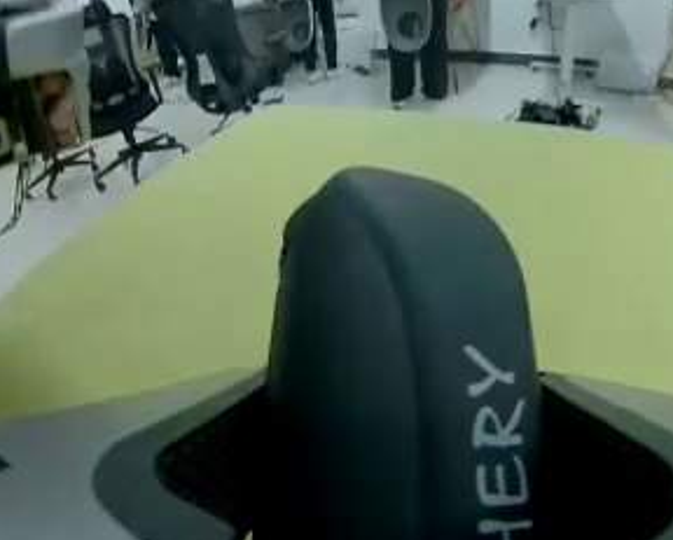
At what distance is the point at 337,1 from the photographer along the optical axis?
2.938 metres

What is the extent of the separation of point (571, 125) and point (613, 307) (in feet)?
6.667

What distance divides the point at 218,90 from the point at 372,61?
2048 mm

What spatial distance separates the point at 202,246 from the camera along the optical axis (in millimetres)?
283

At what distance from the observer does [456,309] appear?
0.092 metres

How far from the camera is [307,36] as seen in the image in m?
2.790

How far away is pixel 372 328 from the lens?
3.71 inches

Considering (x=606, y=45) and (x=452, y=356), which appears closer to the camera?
(x=452, y=356)

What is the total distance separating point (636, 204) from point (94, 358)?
0.411 m

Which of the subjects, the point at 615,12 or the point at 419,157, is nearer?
the point at 419,157

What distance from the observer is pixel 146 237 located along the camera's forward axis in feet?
1.008

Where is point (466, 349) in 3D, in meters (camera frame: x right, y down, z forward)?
(0.034, 0.022, 0.091)

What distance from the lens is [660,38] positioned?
64.18 inches

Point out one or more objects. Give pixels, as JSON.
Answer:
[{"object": "case", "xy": [398, 438]}]

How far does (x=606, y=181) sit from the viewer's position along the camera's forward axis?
23.5 cm

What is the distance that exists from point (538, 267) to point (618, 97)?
286.2 centimetres

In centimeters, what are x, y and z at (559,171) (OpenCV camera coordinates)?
(19.2, -8.1, 25.7)
